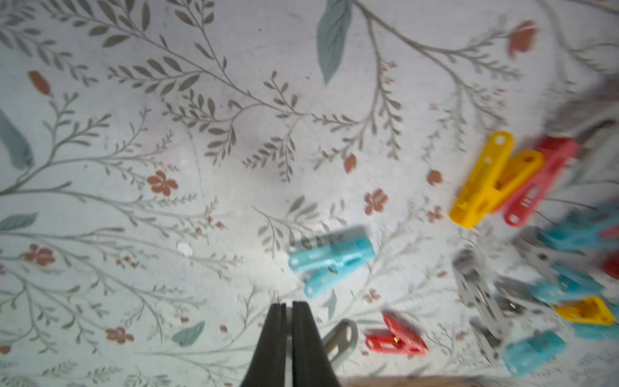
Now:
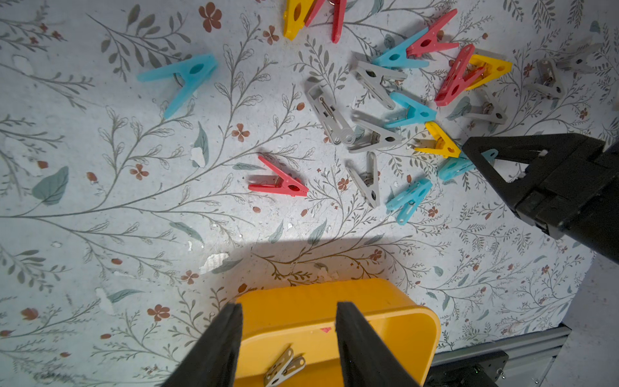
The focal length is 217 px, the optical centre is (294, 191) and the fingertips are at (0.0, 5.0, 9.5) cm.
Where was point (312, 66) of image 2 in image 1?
[469, 239]
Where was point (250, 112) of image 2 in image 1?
[386, 280]
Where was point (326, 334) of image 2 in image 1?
out of view
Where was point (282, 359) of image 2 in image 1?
out of view
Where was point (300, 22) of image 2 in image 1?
[483, 213]
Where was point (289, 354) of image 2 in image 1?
out of view
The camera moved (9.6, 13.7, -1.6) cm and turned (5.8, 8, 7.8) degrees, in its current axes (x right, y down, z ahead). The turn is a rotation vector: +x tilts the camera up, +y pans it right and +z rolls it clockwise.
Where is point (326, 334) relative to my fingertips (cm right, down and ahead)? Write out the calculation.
In image 1: out of view, so can't triangulate
Estimated depth ≈ 27.3 cm
Right of the camera ≈ 4.0 cm
Down from the camera ≈ 16.9 cm
Offset = (right, down, depth) − fingertips = (4.0, 16.9, 27.3) − (0.0, 5.0, 9.5) = (4.0, 11.9, 17.8) cm
Would the fingertips close on that exact spot? no
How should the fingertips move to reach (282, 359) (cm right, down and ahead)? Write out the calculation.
In image 1: out of view, so can't triangulate
Estimated depth ≈ 25.9 cm
Right of the camera ≈ -1.3 cm
Down from the camera ≈ 18.8 cm
Offset = (right, down, depth) − fingertips = (-1.3, 18.8, 25.9) − (0.0, 5.0, 9.5) = (-1.3, 13.8, 16.4) cm
Would the fingertips close on that exact spot? no
